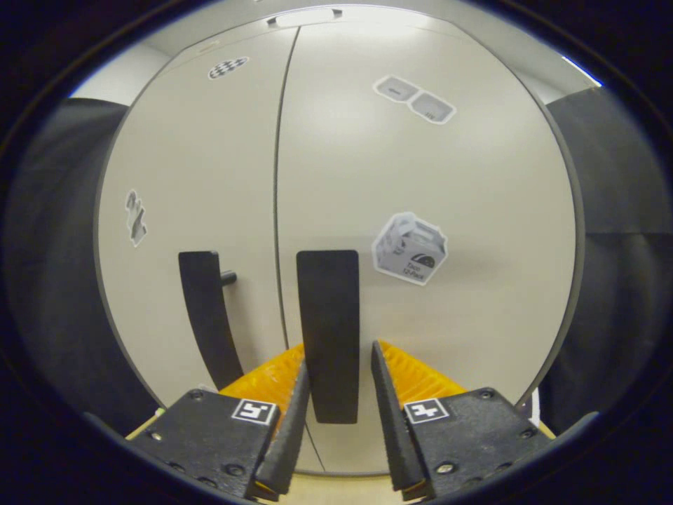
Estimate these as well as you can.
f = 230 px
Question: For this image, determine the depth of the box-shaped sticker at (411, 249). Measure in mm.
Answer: 136 millimetres

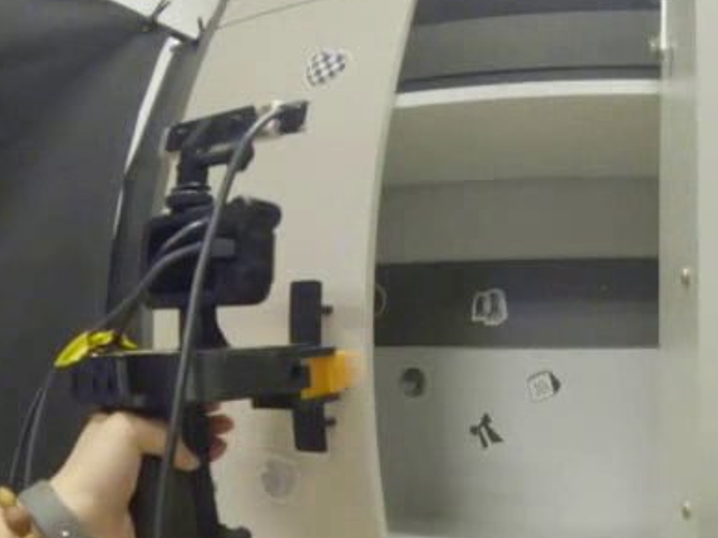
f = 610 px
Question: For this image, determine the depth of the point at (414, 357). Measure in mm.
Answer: 801 millimetres

